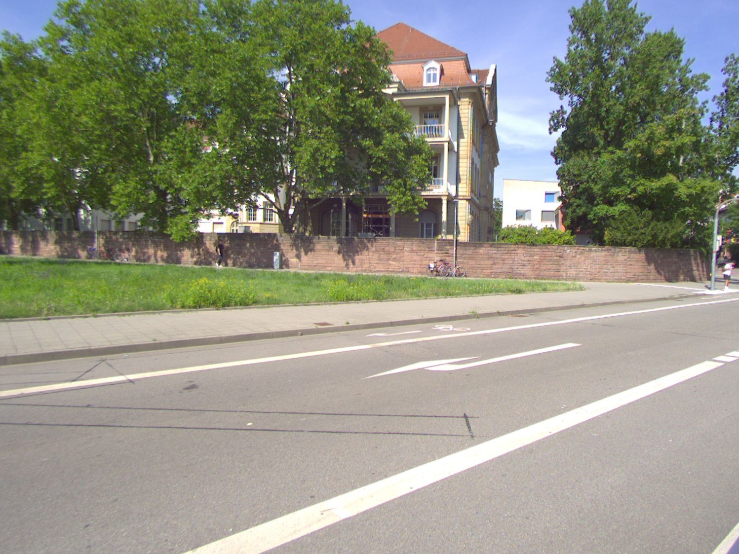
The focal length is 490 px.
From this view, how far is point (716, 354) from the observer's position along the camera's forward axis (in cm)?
790

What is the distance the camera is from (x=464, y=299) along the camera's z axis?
52.2 ft

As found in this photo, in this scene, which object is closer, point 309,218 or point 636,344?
point 636,344

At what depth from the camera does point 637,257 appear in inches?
1260

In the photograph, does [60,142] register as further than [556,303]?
Yes

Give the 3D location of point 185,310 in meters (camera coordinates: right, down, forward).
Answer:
(-4.15, 0.72, 11.29)

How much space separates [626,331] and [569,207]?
160 ft

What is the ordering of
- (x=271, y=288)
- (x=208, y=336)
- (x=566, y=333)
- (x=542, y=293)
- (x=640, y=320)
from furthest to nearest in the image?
(x=542, y=293)
(x=271, y=288)
(x=640, y=320)
(x=566, y=333)
(x=208, y=336)

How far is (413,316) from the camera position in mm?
11851

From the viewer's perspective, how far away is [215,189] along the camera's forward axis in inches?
1154

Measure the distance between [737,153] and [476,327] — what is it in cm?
3154

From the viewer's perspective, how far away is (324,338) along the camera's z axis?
9294 millimetres

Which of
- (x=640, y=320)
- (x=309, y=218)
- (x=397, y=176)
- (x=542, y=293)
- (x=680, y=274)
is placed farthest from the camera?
(x=309, y=218)

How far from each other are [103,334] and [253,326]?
8.34 ft

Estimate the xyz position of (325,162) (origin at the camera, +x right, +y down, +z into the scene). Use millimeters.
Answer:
(-2494, -6318, 27869)

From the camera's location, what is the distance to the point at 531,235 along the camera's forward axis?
30300 millimetres

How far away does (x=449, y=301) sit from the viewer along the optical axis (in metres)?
15.5

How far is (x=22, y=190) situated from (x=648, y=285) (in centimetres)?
4266

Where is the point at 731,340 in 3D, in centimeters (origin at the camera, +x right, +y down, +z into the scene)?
(712, 121, 940)

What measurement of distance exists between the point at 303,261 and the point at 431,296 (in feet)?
60.0

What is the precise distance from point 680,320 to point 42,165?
38309 millimetres

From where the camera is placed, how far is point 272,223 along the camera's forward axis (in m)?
70.2

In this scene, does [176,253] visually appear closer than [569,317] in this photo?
No
